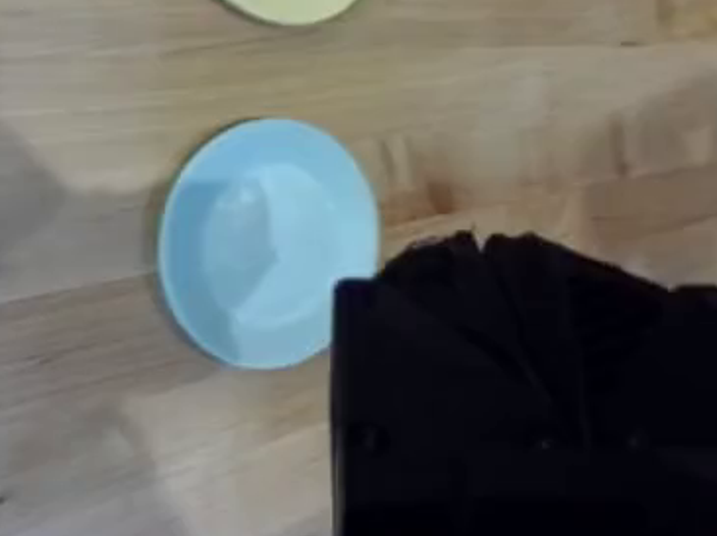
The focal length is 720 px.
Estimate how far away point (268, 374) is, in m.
0.339
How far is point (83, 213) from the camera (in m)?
0.287
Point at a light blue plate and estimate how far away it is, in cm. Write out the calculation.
Position in the image: (264, 238)
Opposite edges: (199, 347), (328, 134)
Apparent size = sqrt((328 - 199)**2 + (347 - 134)**2) = 249 px
Real size ~ 11.4 cm
Distance from the camera = focal length * real size / apparent size = 720 * 11.4 / 249 = 33.0 cm
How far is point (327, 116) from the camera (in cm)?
35.0
